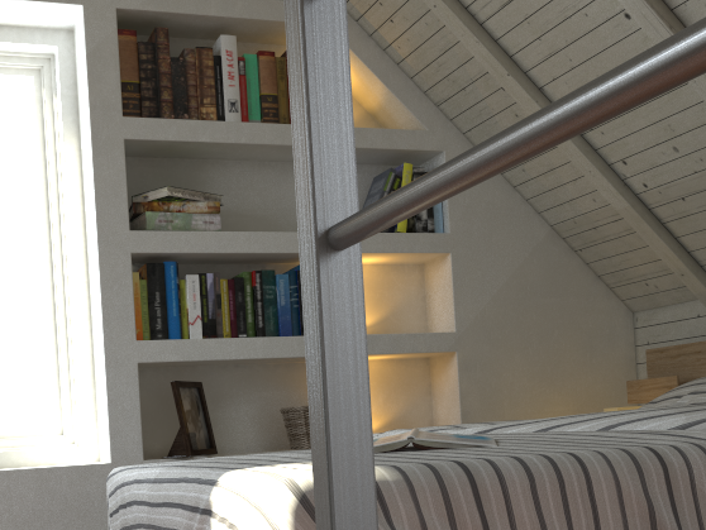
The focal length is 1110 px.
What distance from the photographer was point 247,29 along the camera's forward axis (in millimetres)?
3625

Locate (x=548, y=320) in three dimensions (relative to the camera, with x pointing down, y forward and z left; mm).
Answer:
(188, 3756, -657)

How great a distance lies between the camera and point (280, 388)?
11.8ft

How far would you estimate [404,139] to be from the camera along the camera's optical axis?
144 inches

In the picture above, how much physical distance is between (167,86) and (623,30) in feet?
4.40

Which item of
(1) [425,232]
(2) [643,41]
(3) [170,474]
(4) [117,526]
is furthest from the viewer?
(1) [425,232]

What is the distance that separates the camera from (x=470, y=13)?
10.7ft

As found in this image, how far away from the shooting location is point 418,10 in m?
3.40

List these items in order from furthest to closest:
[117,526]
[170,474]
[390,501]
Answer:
1. [117,526]
2. [170,474]
3. [390,501]

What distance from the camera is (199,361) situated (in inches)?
130

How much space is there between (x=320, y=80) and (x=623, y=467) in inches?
41.1

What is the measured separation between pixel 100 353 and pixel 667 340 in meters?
1.84

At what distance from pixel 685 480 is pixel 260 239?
2001 mm

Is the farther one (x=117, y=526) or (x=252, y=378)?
(x=252, y=378)

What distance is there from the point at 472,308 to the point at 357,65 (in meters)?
0.86

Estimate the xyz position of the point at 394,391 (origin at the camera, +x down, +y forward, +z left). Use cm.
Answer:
(42, 373, -14)

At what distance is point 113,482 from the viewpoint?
262cm

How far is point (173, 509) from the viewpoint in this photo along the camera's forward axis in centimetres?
194

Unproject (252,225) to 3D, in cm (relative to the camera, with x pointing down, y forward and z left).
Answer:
(-12, 364, 32)

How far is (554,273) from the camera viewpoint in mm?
3793

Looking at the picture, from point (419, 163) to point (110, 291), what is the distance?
3.90ft

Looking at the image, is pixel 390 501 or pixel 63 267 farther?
pixel 63 267

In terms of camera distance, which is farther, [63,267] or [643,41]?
[63,267]
